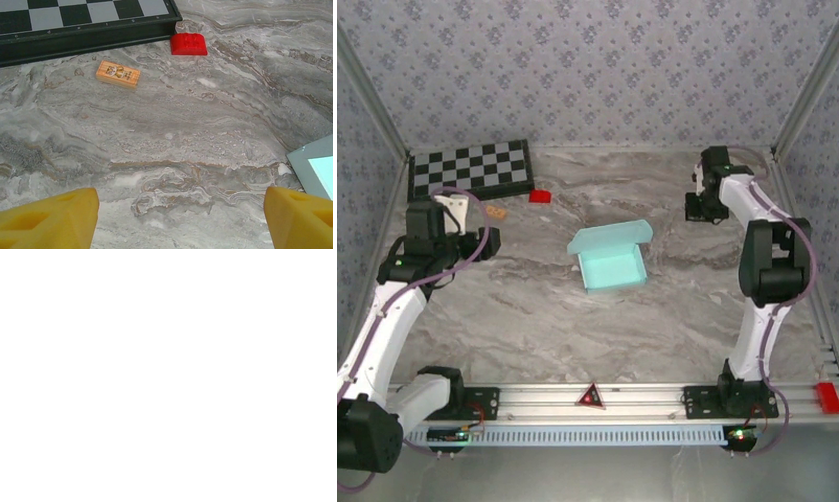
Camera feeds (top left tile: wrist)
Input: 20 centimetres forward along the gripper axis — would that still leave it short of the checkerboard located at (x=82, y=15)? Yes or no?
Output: yes
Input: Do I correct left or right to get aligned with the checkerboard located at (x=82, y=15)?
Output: left
